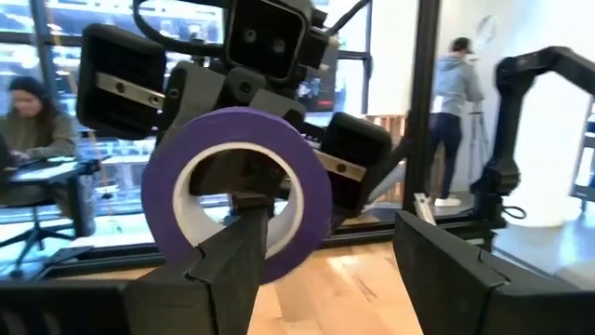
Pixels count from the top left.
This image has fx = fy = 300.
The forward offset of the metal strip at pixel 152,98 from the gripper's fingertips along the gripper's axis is 9.5 cm.
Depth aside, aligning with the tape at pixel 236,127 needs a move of 3.2 cm left and 3.4 cm up.
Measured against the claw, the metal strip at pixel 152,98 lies left.
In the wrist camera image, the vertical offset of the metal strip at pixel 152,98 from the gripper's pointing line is 3.4 cm up.
